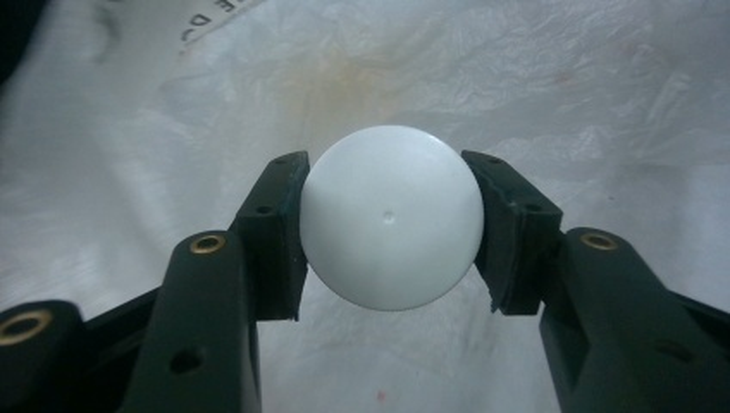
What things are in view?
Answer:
Dark gripper jaws, round white object, crinkled whitish sheet
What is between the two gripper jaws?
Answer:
A round white object with a central dimple
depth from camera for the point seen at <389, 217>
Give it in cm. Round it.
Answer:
approx. 7 cm
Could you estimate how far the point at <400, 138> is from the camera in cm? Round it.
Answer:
approx. 8 cm
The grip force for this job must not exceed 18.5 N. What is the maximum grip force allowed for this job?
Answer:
The maximum grip force allowed is 18.5 N.
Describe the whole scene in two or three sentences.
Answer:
A dark two-jawed gripper holds a smooth, round white object with a small dimple in its middle. Behind it is a crinkled, whitish sheet that looks like thin plastic, with a few dark printed letters near the top left.
